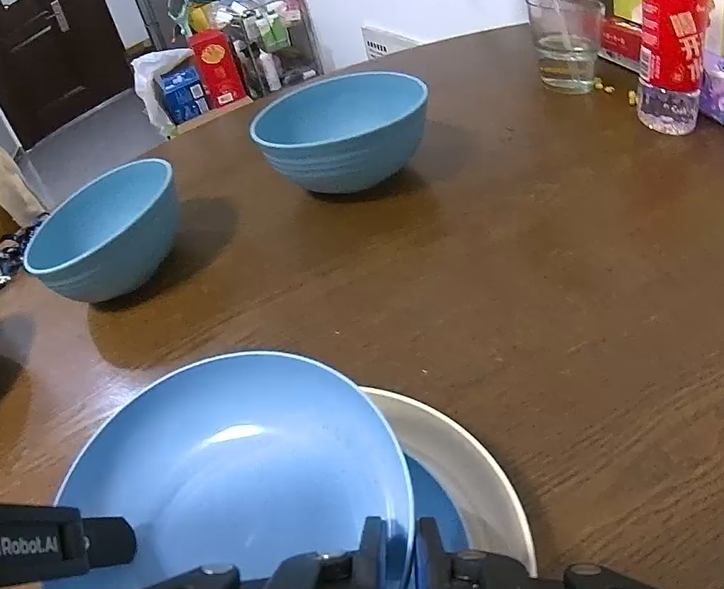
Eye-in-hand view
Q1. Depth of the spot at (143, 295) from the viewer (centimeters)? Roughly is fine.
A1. Close to 42 centimeters.

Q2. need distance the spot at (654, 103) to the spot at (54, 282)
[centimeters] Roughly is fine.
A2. roughly 56 centimeters

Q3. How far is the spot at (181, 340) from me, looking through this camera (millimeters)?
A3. It's 370 millimeters away.

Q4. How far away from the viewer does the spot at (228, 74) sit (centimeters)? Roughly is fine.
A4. Depth: 183 centimeters.

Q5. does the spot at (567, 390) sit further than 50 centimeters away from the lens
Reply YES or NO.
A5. NO

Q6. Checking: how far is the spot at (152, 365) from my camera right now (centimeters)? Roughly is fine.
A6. The camera is 36 centimeters from the spot at (152, 365).

